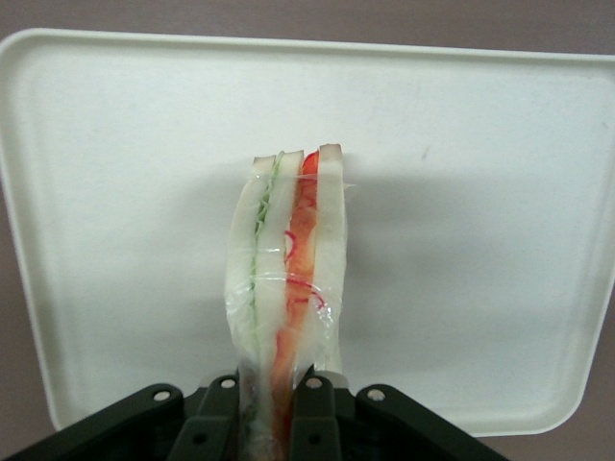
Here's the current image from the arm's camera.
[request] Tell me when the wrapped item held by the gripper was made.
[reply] I can't tell from the photo when it was made.
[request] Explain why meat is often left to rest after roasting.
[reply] Resting lets the juices settle back through the meat, so less is lost when it is carved.
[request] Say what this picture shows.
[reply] A black gripper holds a plastic-wrapped sandwich with green and red-orange fillings above a pale tray on a brownish surface.
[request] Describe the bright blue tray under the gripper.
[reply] The tray under the gripper is actually white or cream, not bright blue, and it has a raised rim and rounded corners.
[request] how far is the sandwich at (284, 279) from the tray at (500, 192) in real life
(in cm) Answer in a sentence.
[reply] The actual distance between the tray at (500, 192) and the sandwich at (284, 279) is close to 17.8 cm.
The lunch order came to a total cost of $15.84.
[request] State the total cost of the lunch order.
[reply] The lunch order cost $15.84.
